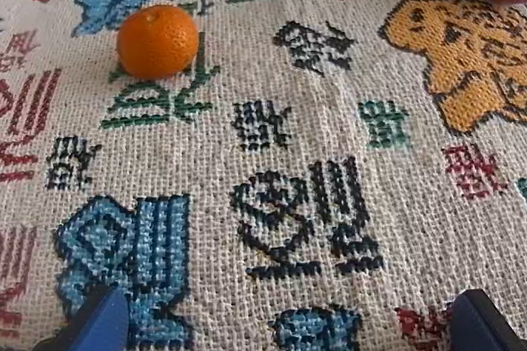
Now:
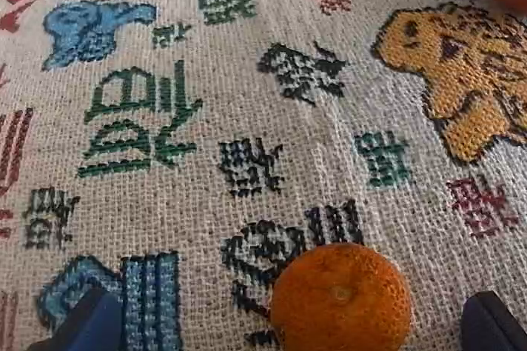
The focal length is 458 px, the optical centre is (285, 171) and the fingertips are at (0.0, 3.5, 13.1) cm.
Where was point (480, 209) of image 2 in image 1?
[472, 173]
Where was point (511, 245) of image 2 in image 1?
[500, 207]
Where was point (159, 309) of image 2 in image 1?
[169, 243]
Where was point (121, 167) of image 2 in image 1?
[141, 121]
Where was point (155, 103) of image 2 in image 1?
[177, 67]
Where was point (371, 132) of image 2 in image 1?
[373, 100]
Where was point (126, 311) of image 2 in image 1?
[137, 243]
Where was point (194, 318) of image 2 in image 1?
[202, 251]
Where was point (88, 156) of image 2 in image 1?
[111, 111]
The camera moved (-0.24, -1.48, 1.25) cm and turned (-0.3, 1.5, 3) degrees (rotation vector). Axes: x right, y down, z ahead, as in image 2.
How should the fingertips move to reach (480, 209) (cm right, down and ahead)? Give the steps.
Match in image 1: (472, 173)
Lens distortion: large, but it mostly cancels out here
Without the rotation = (472, 173) rotated by (0.3, -1.5, -3) degrees = (458, 161)
Parallax in y = 161 − 209 = -48 px
Pixels from centre = 161 − 171 = -10 px
Depth = (focal length × move down − pixels from centre × move ahead) ÷ parallax = (458 × (-1.48) − (-10) × 1.25) ÷ (-48) = (-677.84 − (-12.5)) ÷ (-48) = -665.34 ÷ (-48) = 13.9 cm
Right of the camera ≈ 6.3 cm
Down from the camera ≈ 1.2 cm
From the fingertips = (right, down, depth) − fingertips = (6.3, 1.2, 13.9) − (0.0, 3.5, 13.1) = (6.3, -2.3, 0.8) cm
Between the fingers? no
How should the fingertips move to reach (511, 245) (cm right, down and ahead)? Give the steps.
Match in image 1: (500, 207)
Lens distortion: too large to triangulate
Estimated depth ≈ 12.5 cm
Right of the camera ≈ 6.8 cm
Down from the camera ≈ 2.2 cm
From the fingertips = (right, down, depth) − fingertips = (6.8, 2.2, 12.5) − (0.0, 3.5, 13.1) = (6.8, -1.3, -0.6) cm
Between the fingers? no
